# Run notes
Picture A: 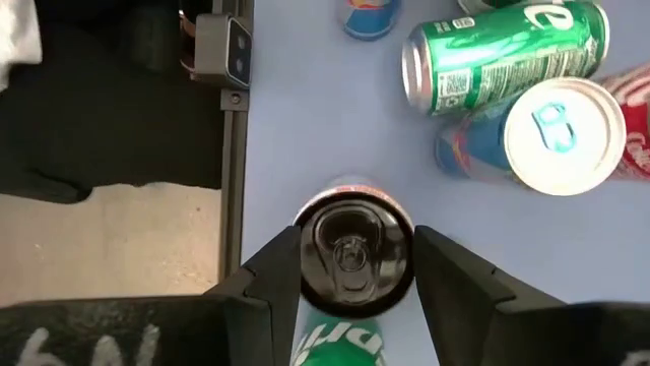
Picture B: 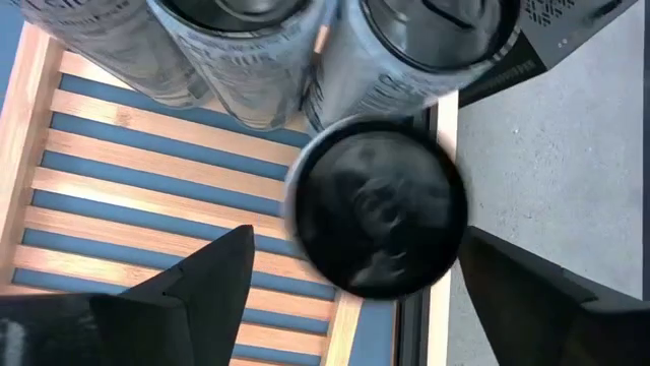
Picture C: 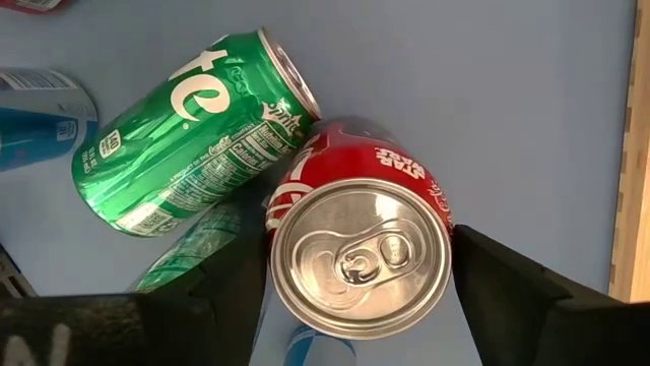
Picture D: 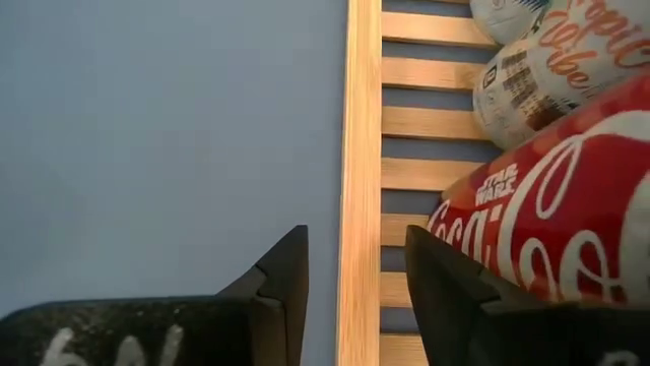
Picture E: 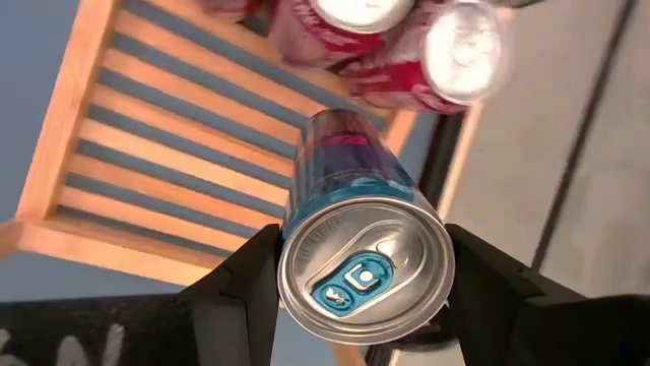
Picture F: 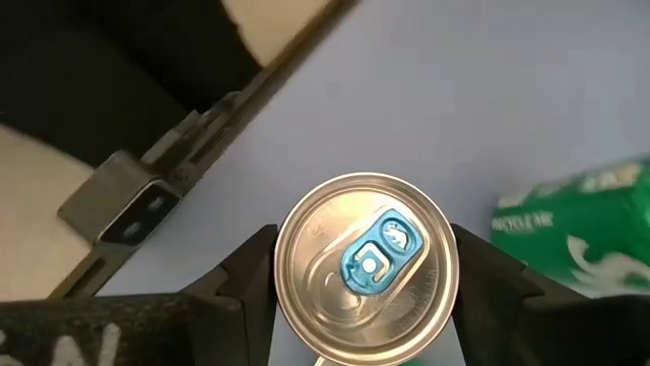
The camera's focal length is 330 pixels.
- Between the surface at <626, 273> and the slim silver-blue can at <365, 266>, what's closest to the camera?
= slim silver-blue can at <365, 266>
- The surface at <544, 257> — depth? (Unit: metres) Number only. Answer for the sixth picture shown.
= 0.182
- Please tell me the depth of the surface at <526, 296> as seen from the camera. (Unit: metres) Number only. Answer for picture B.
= 0.075
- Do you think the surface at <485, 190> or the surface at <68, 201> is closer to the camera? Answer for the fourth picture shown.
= surface at <485, 190>
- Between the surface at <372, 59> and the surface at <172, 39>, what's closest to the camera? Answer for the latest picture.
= surface at <372, 59>
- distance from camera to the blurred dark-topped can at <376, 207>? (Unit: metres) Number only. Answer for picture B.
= 0.095
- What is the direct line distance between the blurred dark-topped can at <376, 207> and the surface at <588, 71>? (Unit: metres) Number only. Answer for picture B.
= 1.549
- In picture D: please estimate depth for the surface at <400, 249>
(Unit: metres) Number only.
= 0.149
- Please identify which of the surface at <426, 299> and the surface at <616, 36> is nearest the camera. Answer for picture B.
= surface at <426, 299>
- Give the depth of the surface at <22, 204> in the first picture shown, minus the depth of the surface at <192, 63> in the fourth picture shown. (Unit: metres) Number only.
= 0.927
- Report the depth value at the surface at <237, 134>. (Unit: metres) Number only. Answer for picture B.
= 0.238
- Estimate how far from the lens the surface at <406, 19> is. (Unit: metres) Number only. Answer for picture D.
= 0.170
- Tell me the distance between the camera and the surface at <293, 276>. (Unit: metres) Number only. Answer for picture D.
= 0.073
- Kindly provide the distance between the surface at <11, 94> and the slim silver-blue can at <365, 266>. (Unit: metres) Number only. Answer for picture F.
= 0.443
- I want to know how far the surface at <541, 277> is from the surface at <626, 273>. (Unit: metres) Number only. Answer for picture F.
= 0.112
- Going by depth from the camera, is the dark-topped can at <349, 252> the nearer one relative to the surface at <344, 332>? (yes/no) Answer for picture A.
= yes
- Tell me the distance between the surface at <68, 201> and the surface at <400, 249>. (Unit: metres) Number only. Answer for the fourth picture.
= 0.153
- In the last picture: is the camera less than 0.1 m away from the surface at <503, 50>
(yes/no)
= no
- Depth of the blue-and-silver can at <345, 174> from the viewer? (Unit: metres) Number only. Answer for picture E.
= 0.097
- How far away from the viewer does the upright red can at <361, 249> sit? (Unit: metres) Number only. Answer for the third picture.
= 0.094
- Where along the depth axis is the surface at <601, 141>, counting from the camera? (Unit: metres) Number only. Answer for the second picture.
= 1.228
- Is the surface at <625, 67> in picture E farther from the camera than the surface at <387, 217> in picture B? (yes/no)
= yes
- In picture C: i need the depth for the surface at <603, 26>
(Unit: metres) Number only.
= 0.176
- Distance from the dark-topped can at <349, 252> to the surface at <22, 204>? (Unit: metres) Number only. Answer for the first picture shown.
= 1.412
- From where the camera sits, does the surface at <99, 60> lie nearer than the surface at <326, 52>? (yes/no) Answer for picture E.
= no
